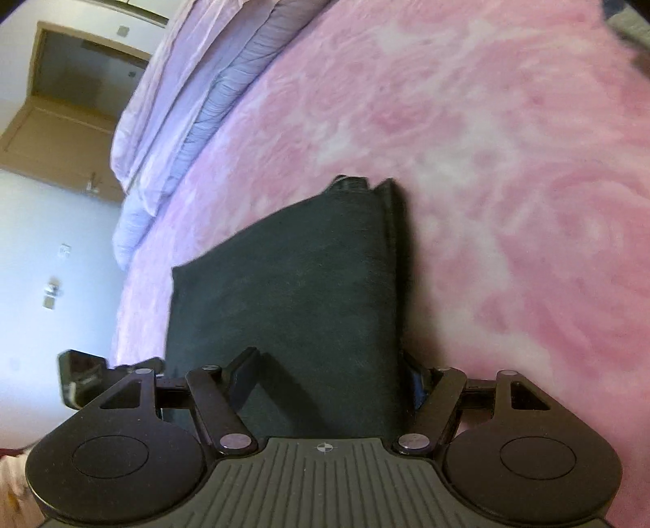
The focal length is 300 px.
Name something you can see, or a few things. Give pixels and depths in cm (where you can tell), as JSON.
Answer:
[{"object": "door", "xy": [69, 110]}, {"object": "lilac duvet", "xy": [183, 114], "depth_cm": 55.0}]

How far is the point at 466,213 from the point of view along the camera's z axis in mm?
139

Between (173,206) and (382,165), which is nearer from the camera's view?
(382,165)

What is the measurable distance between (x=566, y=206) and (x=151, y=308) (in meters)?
0.781

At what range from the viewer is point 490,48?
0.464 ft

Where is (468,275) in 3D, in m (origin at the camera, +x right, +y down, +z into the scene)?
(0.068, -0.002, 0.130)

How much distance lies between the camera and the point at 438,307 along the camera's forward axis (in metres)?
0.139

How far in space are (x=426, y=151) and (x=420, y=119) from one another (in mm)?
33

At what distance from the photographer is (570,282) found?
0.295 ft

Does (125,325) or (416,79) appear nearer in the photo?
(416,79)

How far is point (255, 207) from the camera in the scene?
32.2 centimetres

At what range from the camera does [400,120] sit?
196 millimetres

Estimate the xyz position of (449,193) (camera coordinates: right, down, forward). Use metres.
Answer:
(0.069, -0.047, 0.150)

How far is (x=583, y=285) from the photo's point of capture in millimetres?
85

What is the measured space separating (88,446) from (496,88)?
0.238 metres

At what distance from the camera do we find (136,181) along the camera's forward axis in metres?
0.792

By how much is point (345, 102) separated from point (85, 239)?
7.184 ft

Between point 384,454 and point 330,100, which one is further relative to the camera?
point 330,100
